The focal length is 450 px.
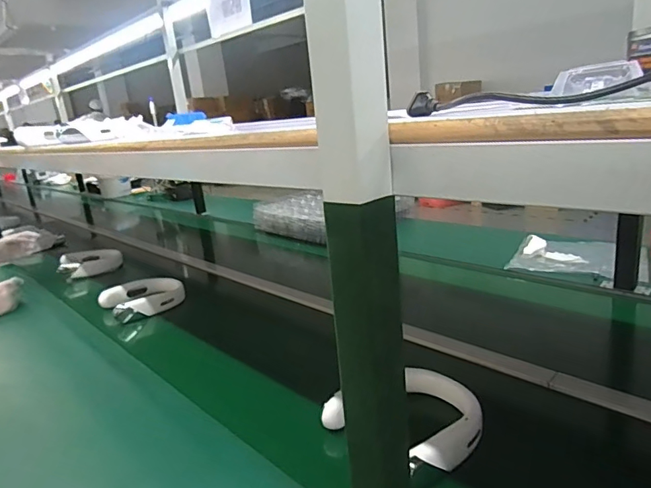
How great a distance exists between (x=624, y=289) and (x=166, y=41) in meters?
2.133

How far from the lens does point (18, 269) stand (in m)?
1.860

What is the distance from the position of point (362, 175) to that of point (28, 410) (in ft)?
2.622

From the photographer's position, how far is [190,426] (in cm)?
77.8

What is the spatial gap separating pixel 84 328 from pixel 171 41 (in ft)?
5.029

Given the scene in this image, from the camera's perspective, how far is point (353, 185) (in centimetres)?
33.2

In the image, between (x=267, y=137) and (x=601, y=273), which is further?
(x=601, y=273)

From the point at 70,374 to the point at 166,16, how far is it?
1792 mm

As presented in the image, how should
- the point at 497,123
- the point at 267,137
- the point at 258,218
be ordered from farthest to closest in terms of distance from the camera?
the point at 258,218
the point at 267,137
the point at 497,123

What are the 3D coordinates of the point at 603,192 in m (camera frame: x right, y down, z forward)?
(0.158, -0.029, 0.251)

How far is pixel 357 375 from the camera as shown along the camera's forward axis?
38.3 centimetres

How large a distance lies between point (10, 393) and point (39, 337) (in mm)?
313

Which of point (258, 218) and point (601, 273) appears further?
point (258, 218)

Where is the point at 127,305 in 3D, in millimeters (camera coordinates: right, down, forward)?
(-497, 154, 1163)

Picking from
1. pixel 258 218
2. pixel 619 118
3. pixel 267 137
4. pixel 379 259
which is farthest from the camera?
pixel 258 218

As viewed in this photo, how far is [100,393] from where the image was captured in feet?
2.822

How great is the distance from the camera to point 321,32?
12.46 inches

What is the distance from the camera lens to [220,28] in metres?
1.898

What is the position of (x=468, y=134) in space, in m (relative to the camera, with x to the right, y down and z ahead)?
(0.096, -0.073, 0.299)

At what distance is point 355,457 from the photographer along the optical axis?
41.4 centimetres

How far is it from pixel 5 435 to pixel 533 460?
2.798 feet

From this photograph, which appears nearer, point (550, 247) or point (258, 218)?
point (550, 247)

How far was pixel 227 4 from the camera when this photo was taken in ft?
6.061
